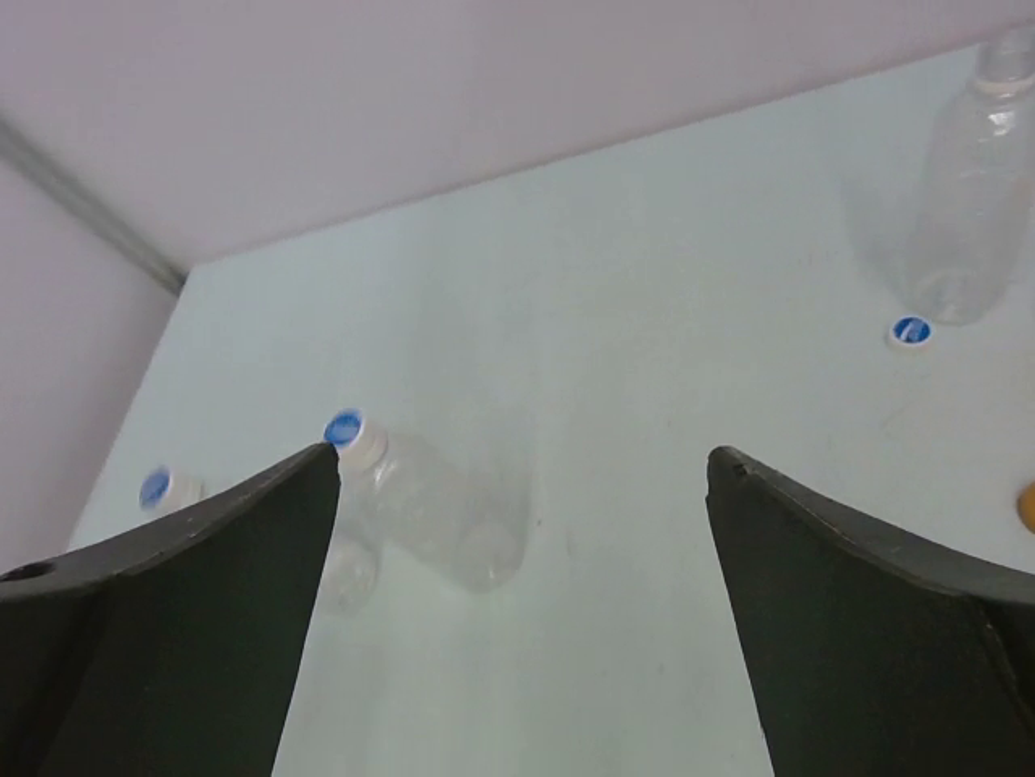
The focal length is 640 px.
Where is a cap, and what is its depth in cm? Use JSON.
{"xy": [361, 441], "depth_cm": 34.5}
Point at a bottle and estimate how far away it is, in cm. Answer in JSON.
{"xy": [379, 478], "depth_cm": 36.7}
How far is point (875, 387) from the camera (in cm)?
47.0
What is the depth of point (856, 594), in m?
0.082
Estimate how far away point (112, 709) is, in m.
0.070
